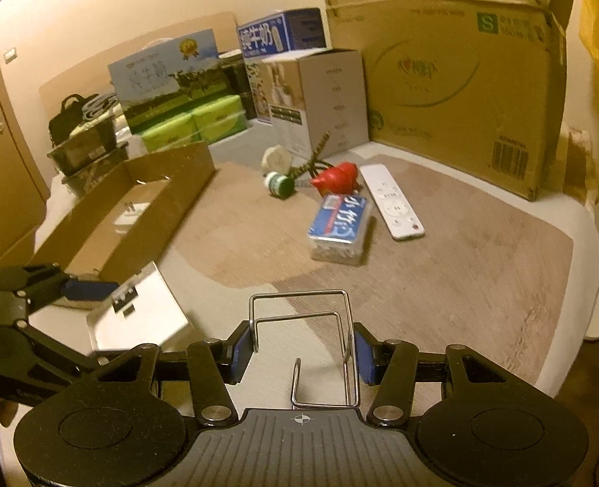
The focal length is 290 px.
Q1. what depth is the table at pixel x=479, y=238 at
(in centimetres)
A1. About 28.6cm

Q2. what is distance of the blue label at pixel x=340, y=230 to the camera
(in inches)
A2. About 11.3in

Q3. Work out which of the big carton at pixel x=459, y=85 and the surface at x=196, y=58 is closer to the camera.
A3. The big carton at pixel x=459, y=85

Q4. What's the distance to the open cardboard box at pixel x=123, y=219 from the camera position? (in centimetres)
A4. About 39.8cm

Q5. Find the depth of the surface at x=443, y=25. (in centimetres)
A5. About 27.8cm

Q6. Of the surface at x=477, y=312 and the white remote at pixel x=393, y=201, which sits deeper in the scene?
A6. The white remote at pixel x=393, y=201

